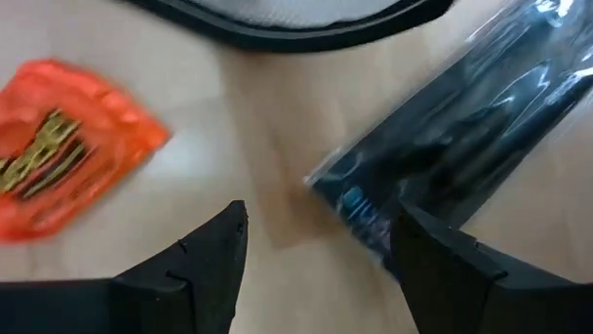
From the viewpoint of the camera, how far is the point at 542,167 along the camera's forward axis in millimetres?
155

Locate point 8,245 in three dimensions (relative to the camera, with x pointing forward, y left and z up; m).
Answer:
(0.127, 0.117, -0.032)

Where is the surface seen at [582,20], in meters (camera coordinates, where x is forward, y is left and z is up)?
(0.152, -0.137, 0.070)

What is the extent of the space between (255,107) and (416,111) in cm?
7.3

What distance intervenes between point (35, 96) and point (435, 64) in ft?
0.541

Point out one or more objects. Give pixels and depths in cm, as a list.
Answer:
- small orange wrapper (58,158): 11.7 cm

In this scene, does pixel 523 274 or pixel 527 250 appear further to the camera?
pixel 527 250

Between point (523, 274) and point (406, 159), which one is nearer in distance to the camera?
point (523, 274)

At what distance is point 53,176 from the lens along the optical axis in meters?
0.116

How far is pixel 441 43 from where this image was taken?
0.146 meters

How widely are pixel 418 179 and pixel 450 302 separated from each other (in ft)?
0.274

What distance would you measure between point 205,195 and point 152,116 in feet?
0.131

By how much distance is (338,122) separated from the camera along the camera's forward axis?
14.1 cm

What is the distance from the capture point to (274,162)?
138mm

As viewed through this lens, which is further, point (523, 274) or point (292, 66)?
point (292, 66)

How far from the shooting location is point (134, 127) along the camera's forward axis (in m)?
0.127

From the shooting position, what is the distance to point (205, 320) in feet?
0.208

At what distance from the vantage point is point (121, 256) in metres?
0.132
